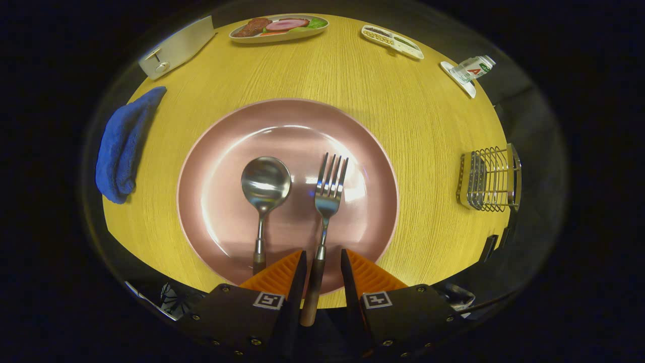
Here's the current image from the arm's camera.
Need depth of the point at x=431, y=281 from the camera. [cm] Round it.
Estimated at 18 cm.
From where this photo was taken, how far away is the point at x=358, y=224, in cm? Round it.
Its depth is about 15 cm.
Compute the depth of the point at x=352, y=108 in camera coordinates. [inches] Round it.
7 in.
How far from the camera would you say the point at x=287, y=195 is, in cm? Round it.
I'd estimate 14 cm.
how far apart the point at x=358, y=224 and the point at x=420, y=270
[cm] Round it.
It comes to 15 cm.
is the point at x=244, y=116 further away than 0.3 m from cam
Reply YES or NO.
NO
